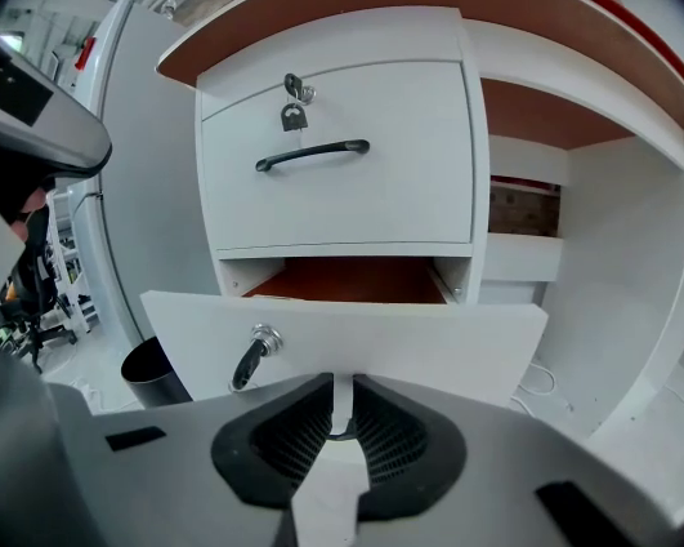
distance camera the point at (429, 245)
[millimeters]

168 mm

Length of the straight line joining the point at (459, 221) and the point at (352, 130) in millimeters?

124 mm

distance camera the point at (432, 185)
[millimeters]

151 mm

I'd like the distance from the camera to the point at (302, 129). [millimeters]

160 mm

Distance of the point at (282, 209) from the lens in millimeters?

192 mm

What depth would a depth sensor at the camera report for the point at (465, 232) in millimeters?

156 mm

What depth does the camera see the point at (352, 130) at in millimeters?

151 mm

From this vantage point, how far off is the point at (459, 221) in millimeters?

154 mm

